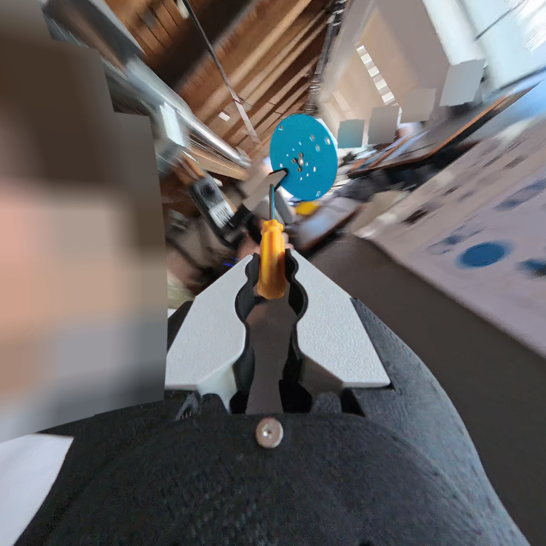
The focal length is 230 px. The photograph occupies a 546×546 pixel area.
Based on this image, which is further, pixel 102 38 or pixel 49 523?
pixel 102 38

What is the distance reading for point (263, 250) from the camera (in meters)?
0.144

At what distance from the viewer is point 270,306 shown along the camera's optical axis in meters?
0.489

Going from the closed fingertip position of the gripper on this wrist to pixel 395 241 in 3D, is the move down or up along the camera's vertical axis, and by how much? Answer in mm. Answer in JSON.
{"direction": "up", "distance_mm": 34}

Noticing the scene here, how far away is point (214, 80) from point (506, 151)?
4.569 meters

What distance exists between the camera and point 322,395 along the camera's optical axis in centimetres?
6.0

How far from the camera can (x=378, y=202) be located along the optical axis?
146.2 cm

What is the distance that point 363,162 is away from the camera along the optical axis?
4066mm

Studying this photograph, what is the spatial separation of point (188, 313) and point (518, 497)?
17.5 cm

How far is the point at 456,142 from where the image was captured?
2.041m

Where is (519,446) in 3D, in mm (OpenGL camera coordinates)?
(129, -91, -119)

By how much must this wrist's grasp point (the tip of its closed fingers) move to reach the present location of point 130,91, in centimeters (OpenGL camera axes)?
(-120.8, 152.3, -178.5)

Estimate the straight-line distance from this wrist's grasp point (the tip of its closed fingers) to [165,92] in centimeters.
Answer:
301.6

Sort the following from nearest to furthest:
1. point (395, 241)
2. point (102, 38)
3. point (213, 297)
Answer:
point (213, 297) → point (395, 241) → point (102, 38)

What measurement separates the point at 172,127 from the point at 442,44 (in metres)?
4.176

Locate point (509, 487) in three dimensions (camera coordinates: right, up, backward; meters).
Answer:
(0.115, -0.105, -0.112)

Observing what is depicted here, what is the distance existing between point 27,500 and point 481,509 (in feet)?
0.856

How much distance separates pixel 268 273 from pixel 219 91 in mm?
4700

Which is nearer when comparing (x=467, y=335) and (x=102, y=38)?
(x=467, y=335)

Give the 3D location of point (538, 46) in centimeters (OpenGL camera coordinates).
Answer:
(333.7, 284.3, -287.9)

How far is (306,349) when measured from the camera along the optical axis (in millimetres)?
73

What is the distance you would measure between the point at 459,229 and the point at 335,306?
11.35 inches

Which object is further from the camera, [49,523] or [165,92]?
[165,92]

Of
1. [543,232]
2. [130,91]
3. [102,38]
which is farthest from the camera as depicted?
[130,91]

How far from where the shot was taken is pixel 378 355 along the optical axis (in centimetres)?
7.1

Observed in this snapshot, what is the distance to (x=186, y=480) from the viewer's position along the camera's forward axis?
1.71 inches

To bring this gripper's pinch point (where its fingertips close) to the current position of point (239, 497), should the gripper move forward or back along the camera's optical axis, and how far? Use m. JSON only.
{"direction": "back", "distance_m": 0.112}
